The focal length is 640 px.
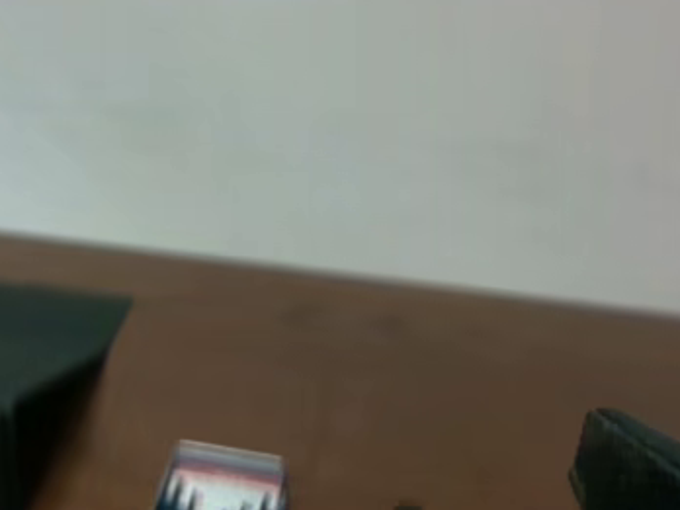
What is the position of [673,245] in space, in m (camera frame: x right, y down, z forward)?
(0.321, -0.010, 0.654)

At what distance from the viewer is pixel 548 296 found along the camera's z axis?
2.218ft

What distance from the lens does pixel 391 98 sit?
1.898ft

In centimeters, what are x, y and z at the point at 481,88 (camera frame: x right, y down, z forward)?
(12.5, -14.9, 57.8)

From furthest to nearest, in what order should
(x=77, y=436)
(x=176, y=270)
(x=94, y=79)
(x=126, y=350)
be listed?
(x=176, y=270)
(x=94, y=79)
(x=126, y=350)
(x=77, y=436)

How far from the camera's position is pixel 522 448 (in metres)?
0.468

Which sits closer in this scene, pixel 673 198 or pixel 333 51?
pixel 333 51

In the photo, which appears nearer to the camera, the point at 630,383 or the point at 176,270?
the point at 630,383

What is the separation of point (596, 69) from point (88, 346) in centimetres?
49.1

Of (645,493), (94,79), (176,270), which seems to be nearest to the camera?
(645,493)

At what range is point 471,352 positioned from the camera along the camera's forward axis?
567 mm

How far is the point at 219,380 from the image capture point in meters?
0.476

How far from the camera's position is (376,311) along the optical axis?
23.82 inches

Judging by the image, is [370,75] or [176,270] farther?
[176,270]

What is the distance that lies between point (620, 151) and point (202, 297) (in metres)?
0.407

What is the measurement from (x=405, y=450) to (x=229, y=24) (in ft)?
1.235

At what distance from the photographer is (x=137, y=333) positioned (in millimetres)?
511

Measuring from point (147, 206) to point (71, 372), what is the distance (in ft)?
0.828

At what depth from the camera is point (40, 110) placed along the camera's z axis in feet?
1.860

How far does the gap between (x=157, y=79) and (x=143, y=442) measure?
1.063 ft

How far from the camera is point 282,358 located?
515 mm

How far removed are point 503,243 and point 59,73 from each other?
1.491 ft

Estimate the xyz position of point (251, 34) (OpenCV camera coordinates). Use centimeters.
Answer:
(-7.9, -19.5, 54.6)
